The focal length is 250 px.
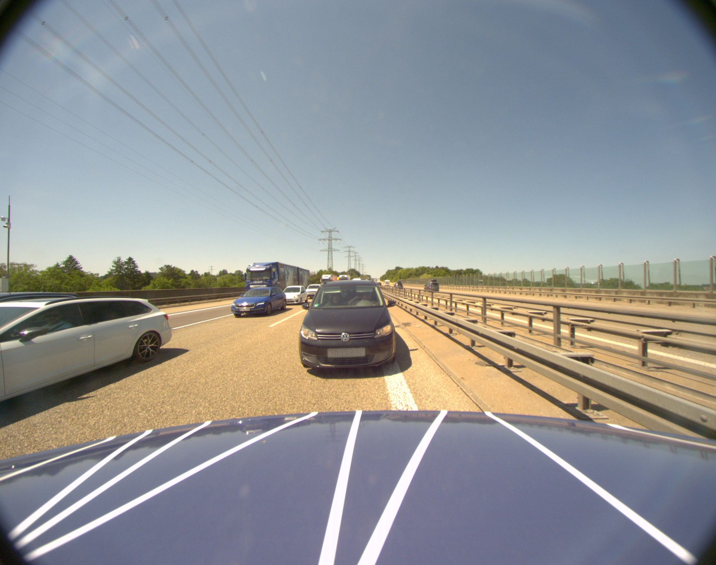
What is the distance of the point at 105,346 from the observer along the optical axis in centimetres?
443

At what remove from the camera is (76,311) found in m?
4.25

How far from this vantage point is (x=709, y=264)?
17202 millimetres

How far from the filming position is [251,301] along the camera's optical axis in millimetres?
12412

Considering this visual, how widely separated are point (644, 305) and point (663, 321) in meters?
12.4

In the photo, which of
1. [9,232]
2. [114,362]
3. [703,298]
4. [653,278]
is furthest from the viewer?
[653,278]

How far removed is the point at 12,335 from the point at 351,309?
510 centimetres

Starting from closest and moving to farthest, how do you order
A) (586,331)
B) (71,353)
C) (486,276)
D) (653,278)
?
1. (71,353)
2. (586,331)
3. (653,278)
4. (486,276)

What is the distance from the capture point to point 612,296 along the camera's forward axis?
886 inches

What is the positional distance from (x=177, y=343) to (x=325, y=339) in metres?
6.04

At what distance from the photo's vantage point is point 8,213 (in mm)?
11777

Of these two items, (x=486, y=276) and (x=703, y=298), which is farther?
(x=486, y=276)

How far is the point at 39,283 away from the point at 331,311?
125 meters

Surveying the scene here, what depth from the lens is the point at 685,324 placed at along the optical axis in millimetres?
10707

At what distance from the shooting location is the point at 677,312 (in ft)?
52.6

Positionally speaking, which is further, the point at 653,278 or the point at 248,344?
the point at 653,278

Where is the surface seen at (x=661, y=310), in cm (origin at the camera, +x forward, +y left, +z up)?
(1705, -2050, -172)

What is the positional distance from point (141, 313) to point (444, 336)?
7.35 m

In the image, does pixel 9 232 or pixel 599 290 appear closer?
pixel 9 232

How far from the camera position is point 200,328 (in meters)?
9.94

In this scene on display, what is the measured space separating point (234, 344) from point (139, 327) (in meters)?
2.41

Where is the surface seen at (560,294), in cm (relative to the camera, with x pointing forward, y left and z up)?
(2843, -2276, -104)

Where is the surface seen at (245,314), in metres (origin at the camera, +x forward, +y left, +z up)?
(12.25, 5.52, -1.40)
